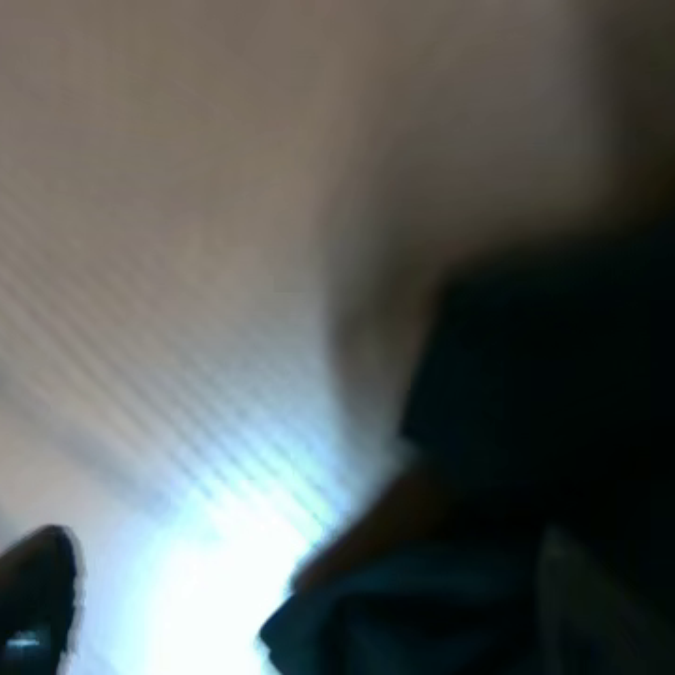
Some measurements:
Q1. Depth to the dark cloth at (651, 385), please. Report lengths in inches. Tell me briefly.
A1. That's 7 in.

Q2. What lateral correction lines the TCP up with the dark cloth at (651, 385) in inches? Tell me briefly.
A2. It comes to 4 in to the right.

